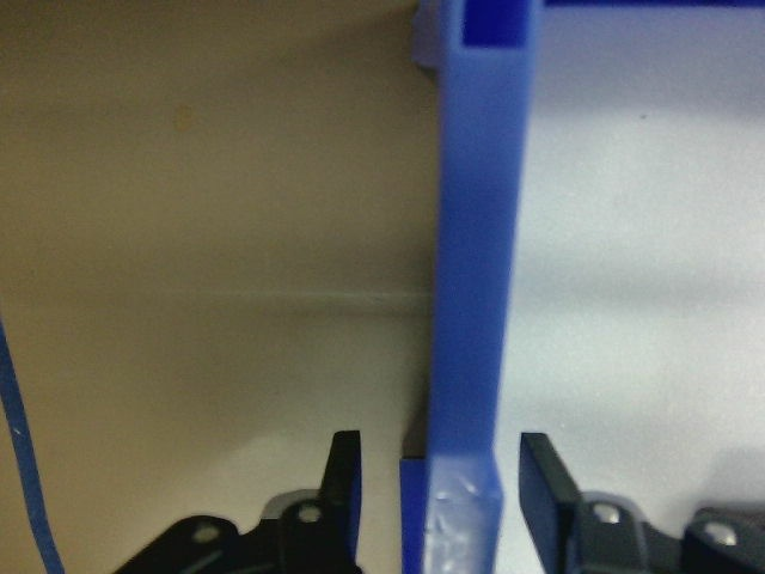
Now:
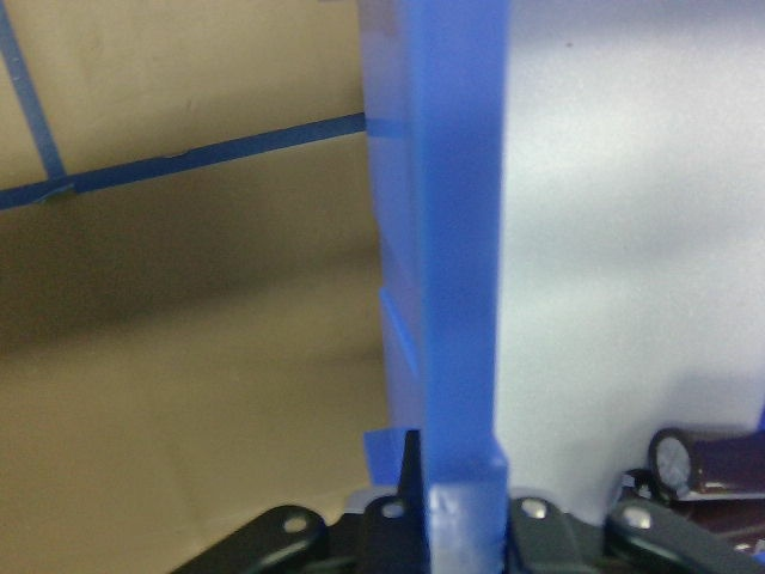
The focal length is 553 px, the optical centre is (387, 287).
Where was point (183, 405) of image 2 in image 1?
[569, 53]
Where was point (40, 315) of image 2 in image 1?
out of view
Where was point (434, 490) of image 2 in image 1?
moved
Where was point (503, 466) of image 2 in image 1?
moved
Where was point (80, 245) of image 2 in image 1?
out of view
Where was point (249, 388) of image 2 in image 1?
[684, 50]
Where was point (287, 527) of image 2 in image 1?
on the gripper
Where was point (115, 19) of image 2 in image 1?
out of view
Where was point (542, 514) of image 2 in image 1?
on the gripper
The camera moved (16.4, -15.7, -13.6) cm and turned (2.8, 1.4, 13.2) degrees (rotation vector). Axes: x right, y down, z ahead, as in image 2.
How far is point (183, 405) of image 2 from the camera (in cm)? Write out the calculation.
Match in image 1: (569, 53)
Lens distortion: small
Corrected for the turn = (569, 53) rotated by (-2.8, -1.4, -13.2) degrees = (497, 53)
Parallax in y = 53 − 405 = -352 px
Pixels from centre = 53 − 287 = -234 px
Depth = (focal length × move down − pixels from centre × move ahead) ÷ parallax = (553 × (-15.7) − (-234) × (-13.6)) ÷ (-352) = (-8682.1 − 3182.4) ÷ (-352) = -11864.5 ÷ (-352) = 33.7 cm
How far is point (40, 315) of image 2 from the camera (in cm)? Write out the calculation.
Match in image 1: out of view, so can't triangulate
Depth by eye ≈ 30.9 cm
